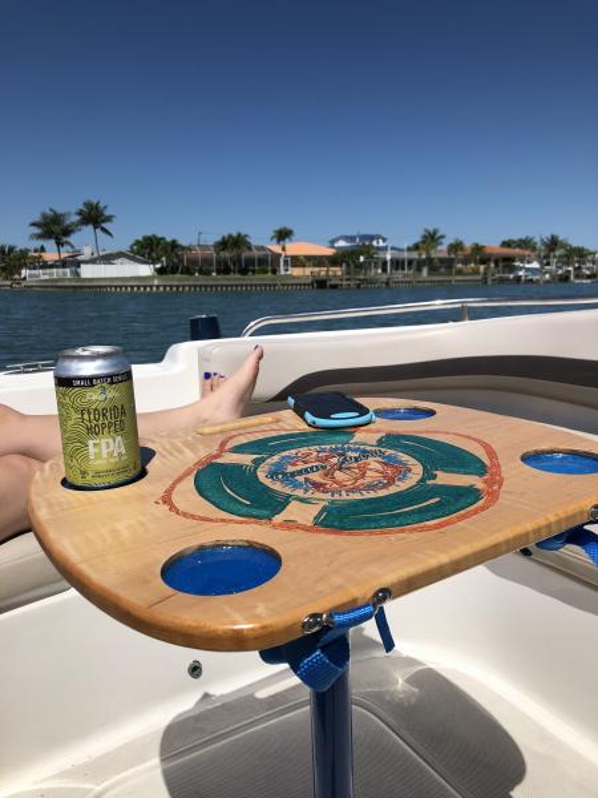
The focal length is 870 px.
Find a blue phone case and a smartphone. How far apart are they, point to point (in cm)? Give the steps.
Blue phone case: pixel (335, 418), depth: about 95.4 cm
Smartphone: pixel (330, 410), depth: about 97.1 cm
Offset across the image: about 1.0 cm
Depth offset = 97.1 - 95.4 = 1.7 cm
Total distance = sqrt(offset across the image^2 + depth offset^2) = sqrt(1.0^2 + 1.7^2) = 2.0 cm
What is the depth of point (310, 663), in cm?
62.7
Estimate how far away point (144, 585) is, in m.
0.625
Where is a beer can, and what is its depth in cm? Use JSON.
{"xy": [97, 416], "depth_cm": 73.6}
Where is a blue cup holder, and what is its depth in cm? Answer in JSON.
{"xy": [221, 568], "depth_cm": 64.9}
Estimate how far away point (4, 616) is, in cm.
103.6
